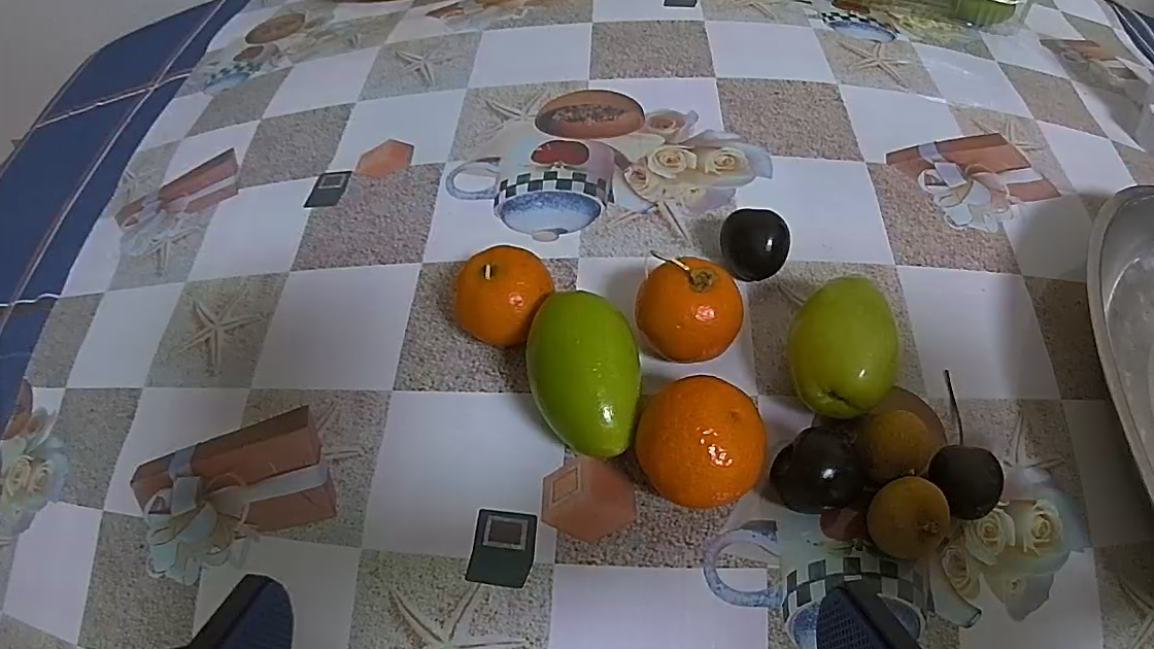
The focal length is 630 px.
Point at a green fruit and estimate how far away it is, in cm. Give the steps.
Pixel: (580, 345)
Edges: (582, 292), (582, 454)
Apparent size = 454 - 292 = 162 px
Real size ≈ 5.2 cm
Depth = focal length · real size / apparent size = 630 · 5.2 / 162 = 20.2 cm
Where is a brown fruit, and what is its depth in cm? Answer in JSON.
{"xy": [907, 517], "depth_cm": 16.3}
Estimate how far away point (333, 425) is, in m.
0.227
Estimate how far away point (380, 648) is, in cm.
18.6
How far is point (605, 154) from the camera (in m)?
0.273
